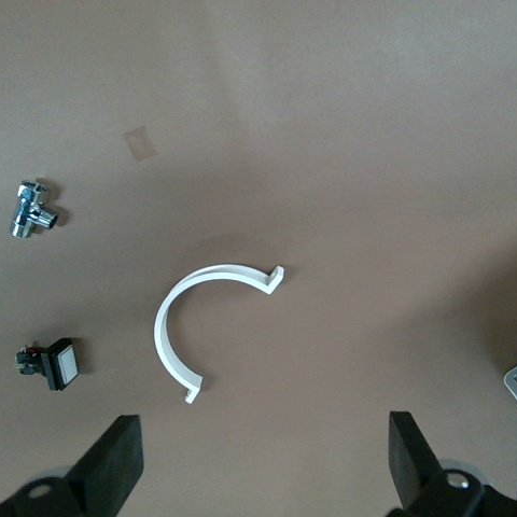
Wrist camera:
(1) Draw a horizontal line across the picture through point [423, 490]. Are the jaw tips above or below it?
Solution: In the picture, the jaw tips are above point [423, 490].
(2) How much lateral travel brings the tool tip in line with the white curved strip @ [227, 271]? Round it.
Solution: The lateral offset of the white curved strip @ [227, 271] from the gripper fingertips is 6 centimeters left.
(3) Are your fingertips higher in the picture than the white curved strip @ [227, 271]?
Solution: No.
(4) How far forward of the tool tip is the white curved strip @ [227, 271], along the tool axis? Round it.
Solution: The approach-axis offset between the TCP and the white curved strip @ [227, 271] is 29 centimeters.
